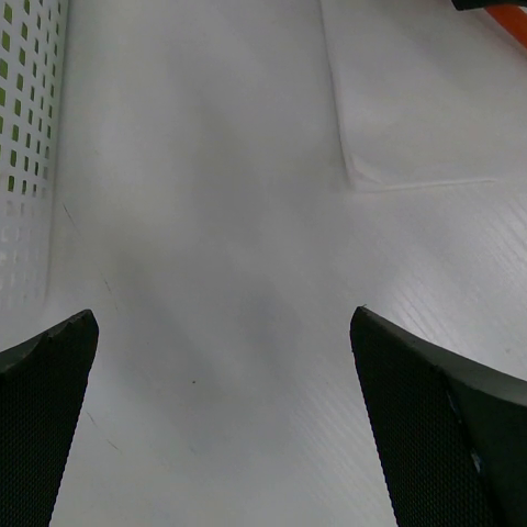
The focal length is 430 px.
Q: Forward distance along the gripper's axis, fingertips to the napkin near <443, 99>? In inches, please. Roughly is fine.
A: Something like 4 inches.
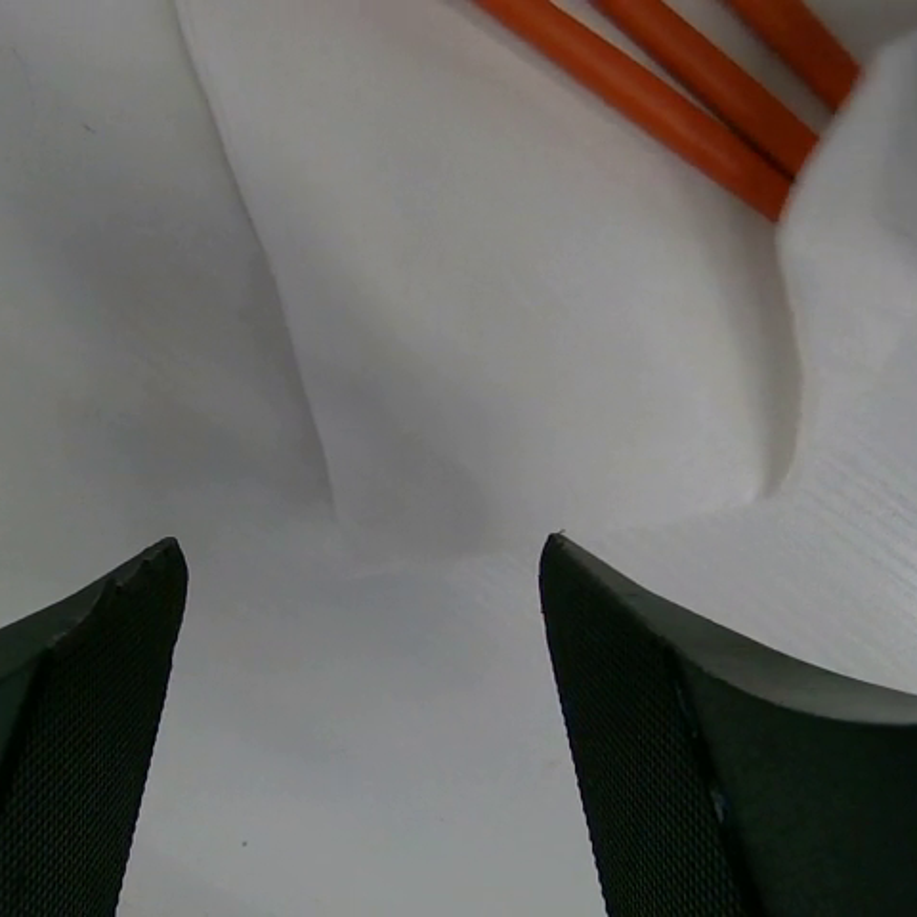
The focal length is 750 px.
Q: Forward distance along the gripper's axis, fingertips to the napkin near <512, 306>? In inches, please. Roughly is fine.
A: Something like 2 inches.
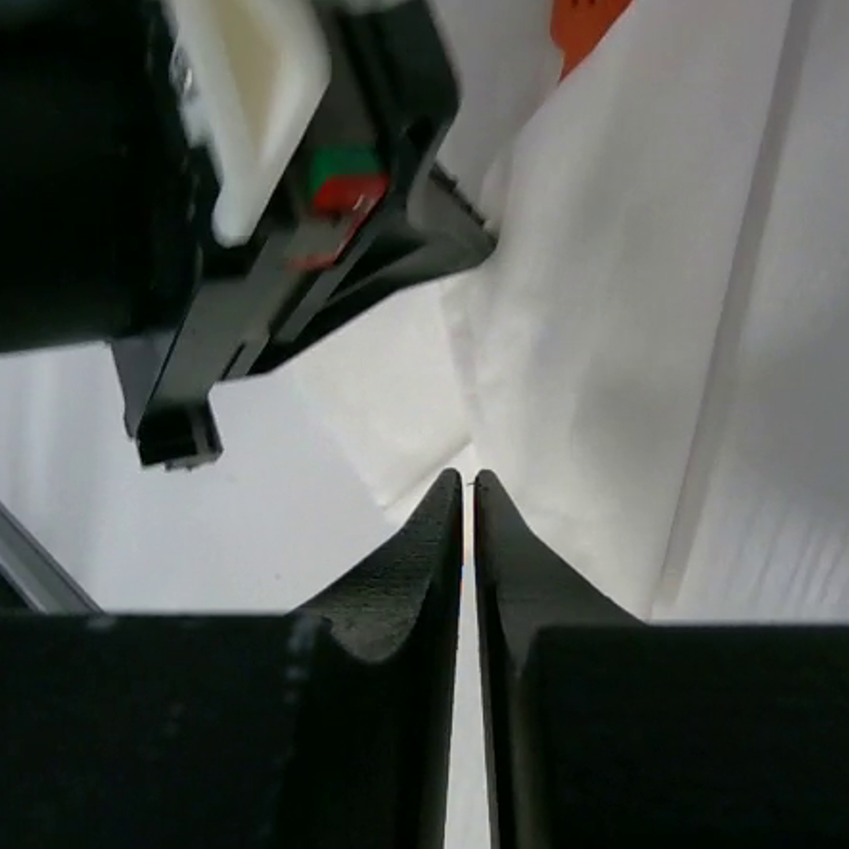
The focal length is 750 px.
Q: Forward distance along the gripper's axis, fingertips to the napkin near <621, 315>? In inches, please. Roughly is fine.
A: Something like 2 inches.
